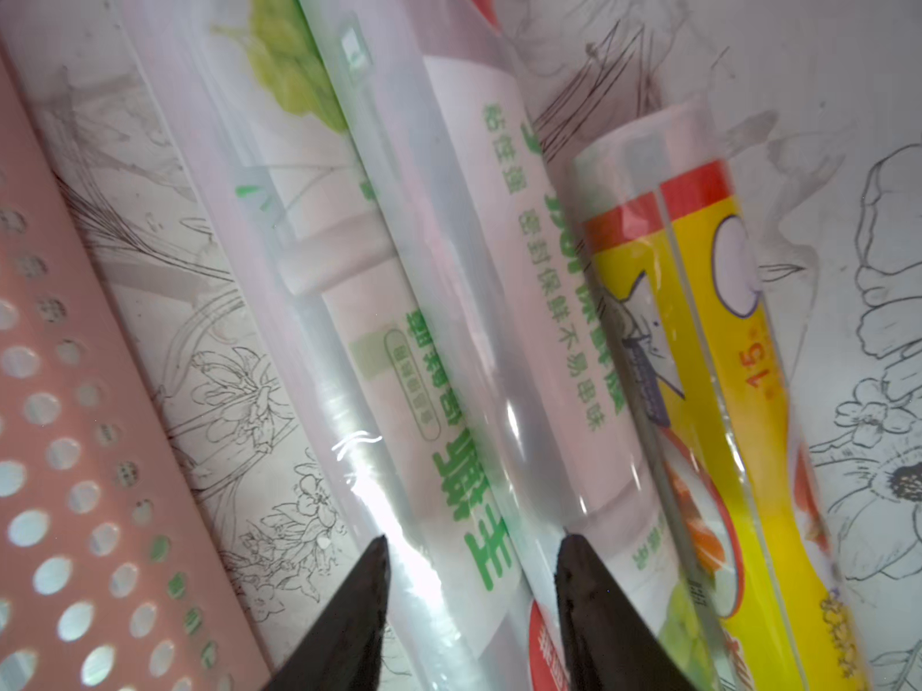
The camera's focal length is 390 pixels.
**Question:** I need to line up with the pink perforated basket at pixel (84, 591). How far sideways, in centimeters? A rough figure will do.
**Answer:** left by 12 cm

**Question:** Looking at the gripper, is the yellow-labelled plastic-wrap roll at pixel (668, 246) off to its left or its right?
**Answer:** right

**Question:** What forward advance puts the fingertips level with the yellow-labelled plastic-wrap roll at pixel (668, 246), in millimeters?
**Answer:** 37 mm

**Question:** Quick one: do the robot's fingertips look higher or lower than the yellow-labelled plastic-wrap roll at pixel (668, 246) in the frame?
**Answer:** lower

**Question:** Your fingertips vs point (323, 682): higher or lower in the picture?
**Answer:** higher

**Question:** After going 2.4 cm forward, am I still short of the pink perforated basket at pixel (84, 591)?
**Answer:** no

